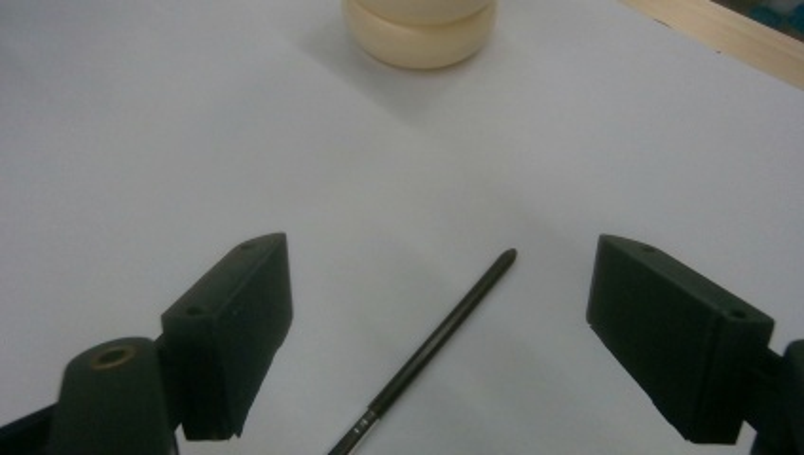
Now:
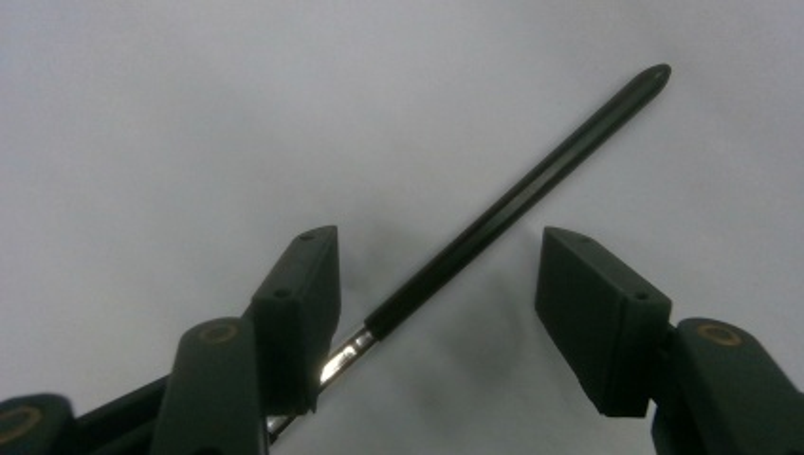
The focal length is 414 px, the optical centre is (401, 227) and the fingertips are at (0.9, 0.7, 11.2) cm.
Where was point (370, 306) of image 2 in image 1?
[376, 389]
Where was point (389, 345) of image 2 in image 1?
[392, 418]
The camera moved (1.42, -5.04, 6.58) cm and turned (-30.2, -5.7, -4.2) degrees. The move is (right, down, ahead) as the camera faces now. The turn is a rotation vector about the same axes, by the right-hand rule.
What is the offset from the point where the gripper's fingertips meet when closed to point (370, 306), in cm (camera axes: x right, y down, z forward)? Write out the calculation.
Match in image 1: (376, 389)
Lens distortion: small
With the camera's turn undone = (376, 389) rotated by (30.2, 5.7, 4.2) degrees = (415, 162)
Shift in y = 162 - 306 = -144 px
Pixels from centre = 162 - 227 = -65 px
Depth = (focal length · move down - pixels from centre · move ahead) / shift = (414 · (-5.04) - (-65) · 6.58) / (-144) = (-2086.56 - (-427.7)) / (-144) = -1658.86 / (-144) = 11.5 cm
Right of the camera = (x - centre x) · depth / focal length = (370 - 401) · 11.5 / 414 = -0.9 cm
Down from the camera = (y - centre y) · depth / focal length = (306 - 227) · 11.5 / 414 = 2.2 cm
Offset = (right, down, depth) - fingertips = (-0.9, 2.2, 11.5) - (0.9, 0.7, 11.2) = (-1.8, 1.5, 0.3) cm
Would the fingertips close on that exact spot? maybe
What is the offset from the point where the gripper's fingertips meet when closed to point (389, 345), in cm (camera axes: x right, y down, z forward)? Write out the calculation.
Match in image 1: (392, 418)
Lens distortion: small
With the camera's turn undone = (392, 418) rotated by (30.2, 5.7, 4.2) degrees = (428, 188)
Shift in y = 188 - 345 = -157 px
Pixels from centre = 188 - 227 = -39 px
Depth = (focal length · move down - pixels from centre · move ahead) / shift = (414 · (-5.04) - (-39) · 6.58) / (-157) = (-2086.56 - (-256.62)) / (-157) = -1829.94 / (-157) = 11.7 cm
Right of the camera = (x - centre x) · depth / focal length = (389 - 401) · 11.7 / 414 = -0.3 cm
Down from the camera = (y - centre y) · depth / focal length = (345 - 227) · 11.7 / 414 = 3.3 cm
Offset = (right, down, depth) - fingertips = (-0.3, 3.3, 11.7) - (0.9, 0.7, 11.2) = (-1.2, 2.6, 0.5) cm
Would the fingertips close on that exact spot? no
